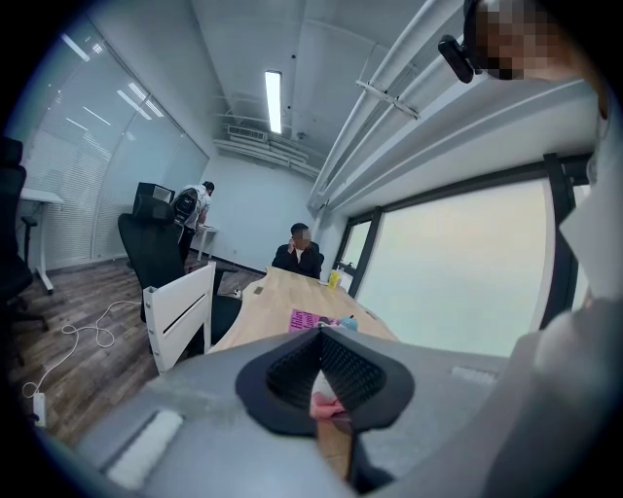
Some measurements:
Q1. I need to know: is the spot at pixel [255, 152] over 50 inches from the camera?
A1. yes

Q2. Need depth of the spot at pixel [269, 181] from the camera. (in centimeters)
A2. Approximately 332 centimeters.

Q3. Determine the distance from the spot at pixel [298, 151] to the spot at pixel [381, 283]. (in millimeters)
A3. I'd say 3132 millimeters.

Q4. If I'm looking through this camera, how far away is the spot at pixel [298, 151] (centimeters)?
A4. It's roughly 288 centimeters from the lens.

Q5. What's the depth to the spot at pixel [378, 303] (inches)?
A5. Around 53 inches.

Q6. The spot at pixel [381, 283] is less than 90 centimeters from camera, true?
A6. no

